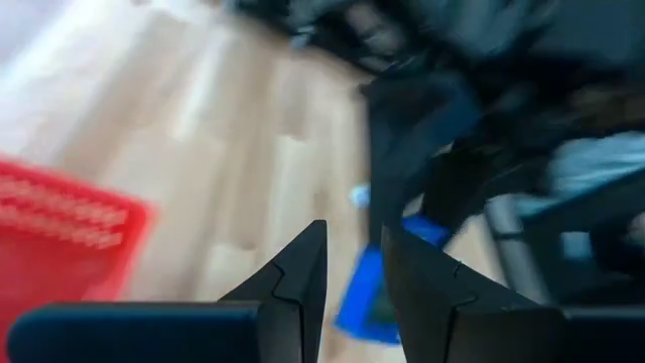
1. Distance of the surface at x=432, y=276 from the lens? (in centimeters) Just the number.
6.8
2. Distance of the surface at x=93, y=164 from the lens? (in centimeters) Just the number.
23.8
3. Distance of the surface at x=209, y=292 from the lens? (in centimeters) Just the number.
23.2
